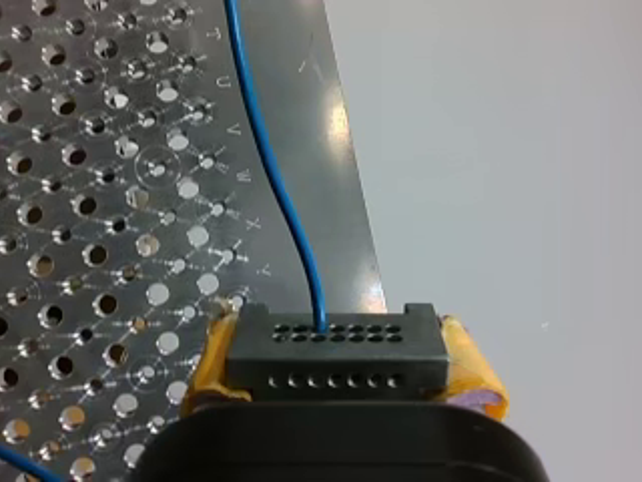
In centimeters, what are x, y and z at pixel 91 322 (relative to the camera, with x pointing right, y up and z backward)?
(-8.9, -3.2, -23.5)

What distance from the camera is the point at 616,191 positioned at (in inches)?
11.99

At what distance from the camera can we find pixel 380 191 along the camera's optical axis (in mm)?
278

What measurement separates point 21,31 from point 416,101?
0.554 ft

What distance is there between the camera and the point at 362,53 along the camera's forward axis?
0.927 feet

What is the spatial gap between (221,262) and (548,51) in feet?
0.632

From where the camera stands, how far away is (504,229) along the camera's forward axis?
11.42 inches

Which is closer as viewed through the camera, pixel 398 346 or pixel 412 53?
pixel 398 346

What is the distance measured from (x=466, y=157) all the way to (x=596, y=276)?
0.089 m

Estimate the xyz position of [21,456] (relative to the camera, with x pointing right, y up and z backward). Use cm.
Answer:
(-11.2, -8.1, -22.6)

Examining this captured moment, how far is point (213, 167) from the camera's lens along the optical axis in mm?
249

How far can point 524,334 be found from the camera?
288 millimetres

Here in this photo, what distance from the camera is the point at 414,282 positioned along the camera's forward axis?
0.911 feet

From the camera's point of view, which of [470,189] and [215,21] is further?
[470,189]

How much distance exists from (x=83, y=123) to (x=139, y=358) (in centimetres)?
9.5

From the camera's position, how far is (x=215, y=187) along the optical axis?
0.249 m

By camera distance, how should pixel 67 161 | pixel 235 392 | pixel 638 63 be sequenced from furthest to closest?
pixel 638 63 > pixel 67 161 > pixel 235 392
